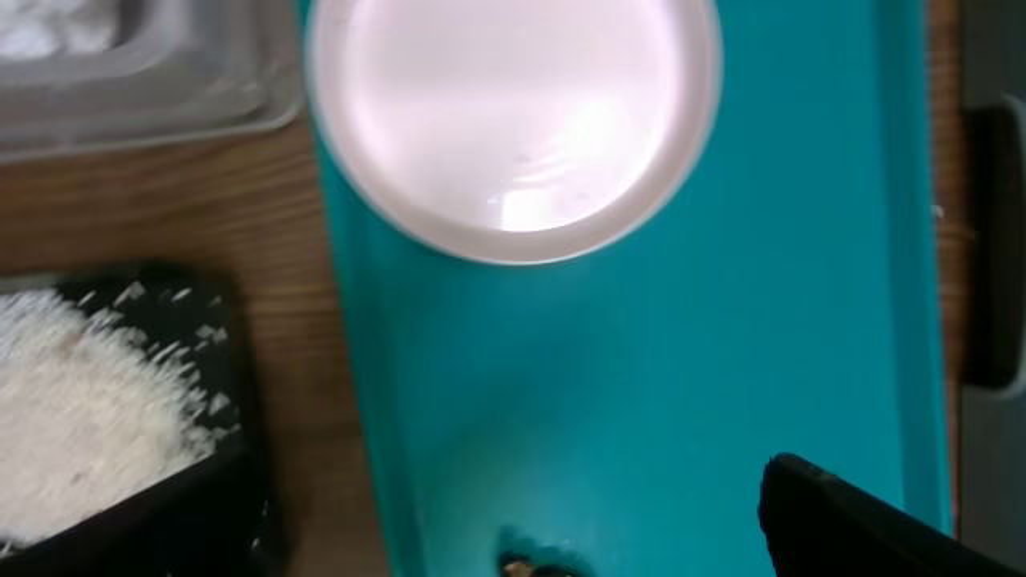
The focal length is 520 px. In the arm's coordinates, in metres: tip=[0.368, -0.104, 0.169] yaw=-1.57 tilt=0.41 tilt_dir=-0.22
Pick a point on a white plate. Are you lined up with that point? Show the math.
White plate: pixel (518, 111)
Spot straight below the gripper: (480, 335)
Error right in the picture ≈ 0.018 m
Error up in the picture ≈ 0.112 m
Picture right, in the arm's axes = (cos(yaw), sin(yaw)) = (cos(-1.57), sin(-1.57)) = (0.001, -1.000)
Picture up, in the arm's axes = (-sin(yaw), cos(yaw)) = (1.000, 0.001)
Move = error right · picture right + error up · picture up = 0.018 · (0.001, -1.000) + 0.112 · (1.000, 0.001) = (0.112, -0.018) m
Goal = tip + move = (0.368, -0.104) + (0.112, -0.018) = (0.480, -0.122) m
Length of the move = √(0.112² + (-0.018)²) = 0.113 m
Lined up (within 0.02 m)? 0.113 ≥ 0.02, so no
